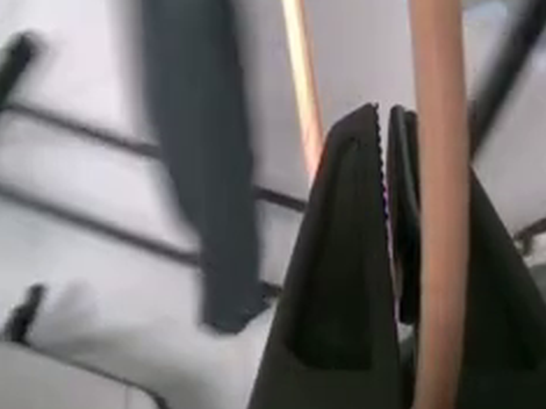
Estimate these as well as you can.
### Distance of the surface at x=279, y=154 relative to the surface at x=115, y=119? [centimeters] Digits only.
28

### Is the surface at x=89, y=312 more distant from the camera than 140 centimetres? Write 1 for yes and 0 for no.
0

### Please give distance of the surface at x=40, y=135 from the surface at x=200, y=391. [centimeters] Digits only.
48

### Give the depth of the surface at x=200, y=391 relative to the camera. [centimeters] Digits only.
108

